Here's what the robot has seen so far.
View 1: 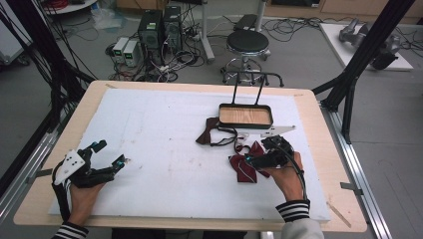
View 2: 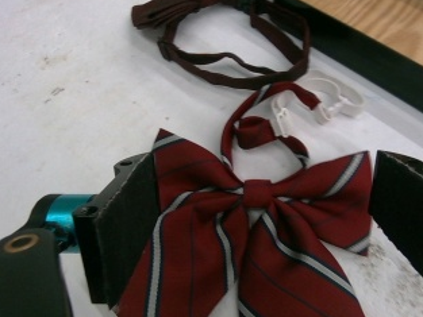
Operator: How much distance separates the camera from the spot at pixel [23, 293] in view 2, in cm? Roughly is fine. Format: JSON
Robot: {"value_cm": 5}
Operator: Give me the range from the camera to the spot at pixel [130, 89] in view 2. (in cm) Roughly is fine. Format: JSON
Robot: {"value_cm": 21}
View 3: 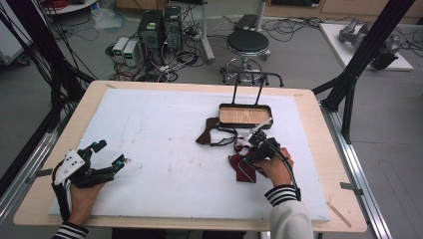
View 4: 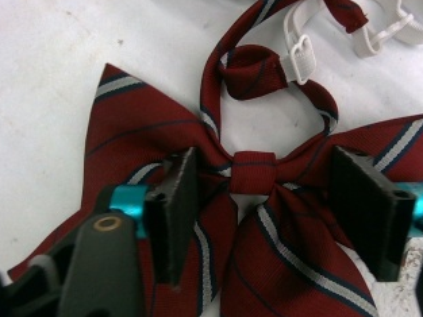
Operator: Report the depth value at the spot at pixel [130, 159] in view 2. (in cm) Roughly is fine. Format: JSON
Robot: {"value_cm": 10}
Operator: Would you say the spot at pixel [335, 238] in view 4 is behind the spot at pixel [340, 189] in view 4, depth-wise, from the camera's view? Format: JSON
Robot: {"value": true}
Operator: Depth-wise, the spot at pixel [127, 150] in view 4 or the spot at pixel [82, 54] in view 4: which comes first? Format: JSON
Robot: {"value": "spot at pixel [127, 150] in view 4"}
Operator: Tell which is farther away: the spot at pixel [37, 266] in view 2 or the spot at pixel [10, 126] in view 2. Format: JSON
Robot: {"value": "spot at pixel [10, 126] in view 2"}
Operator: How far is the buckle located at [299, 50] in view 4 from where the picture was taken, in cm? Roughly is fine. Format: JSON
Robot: {"value_cm": 10}
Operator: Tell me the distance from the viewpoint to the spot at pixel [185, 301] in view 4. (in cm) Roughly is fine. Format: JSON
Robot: {"value_cm": 11}
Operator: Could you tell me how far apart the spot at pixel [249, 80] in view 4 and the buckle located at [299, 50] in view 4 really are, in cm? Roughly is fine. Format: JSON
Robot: {"value_cm": 2}
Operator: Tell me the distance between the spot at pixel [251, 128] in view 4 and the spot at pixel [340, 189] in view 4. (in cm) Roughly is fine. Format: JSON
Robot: {"value_cm": 5}
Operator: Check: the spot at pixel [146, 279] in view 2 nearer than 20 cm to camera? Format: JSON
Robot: {"value": true}
